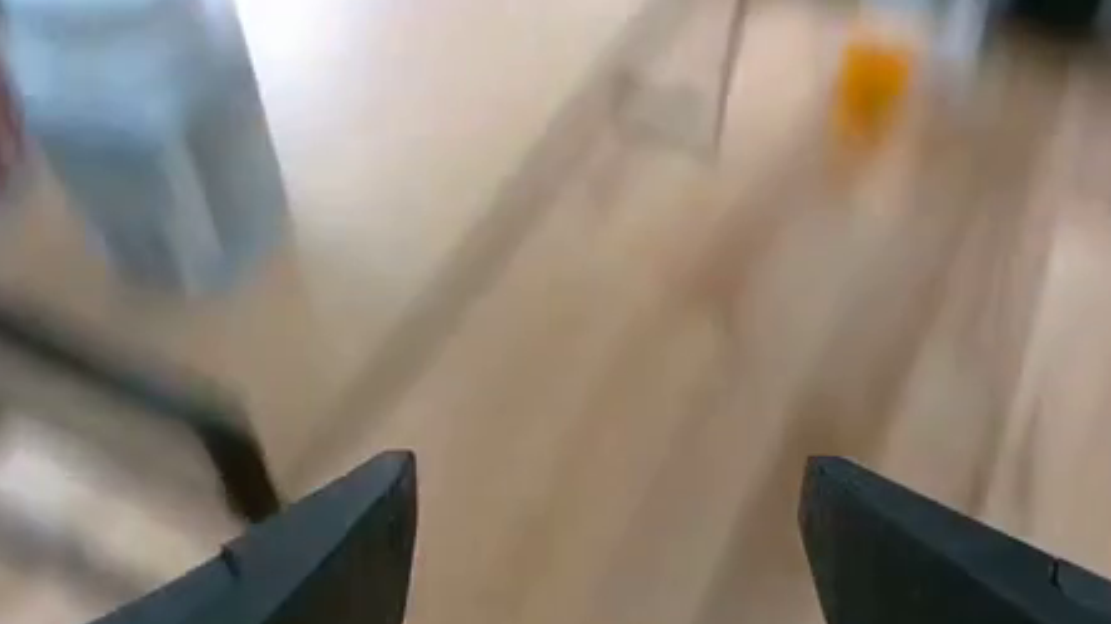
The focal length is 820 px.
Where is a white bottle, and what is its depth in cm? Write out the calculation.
Pixel: (126, 46)
Endpoints: (28, 119), (244, 54)
Apparent size = √((244 - 28)² + (119 - 54)²) = 226 px
Real size ≈ 5.8 cm
Distance from the camera = focal length × real size / apparent size = 820 × 5.8 / 226 = 21.0 cm
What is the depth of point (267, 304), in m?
0.232
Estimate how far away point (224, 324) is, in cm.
22.6
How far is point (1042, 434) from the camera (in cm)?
38.8
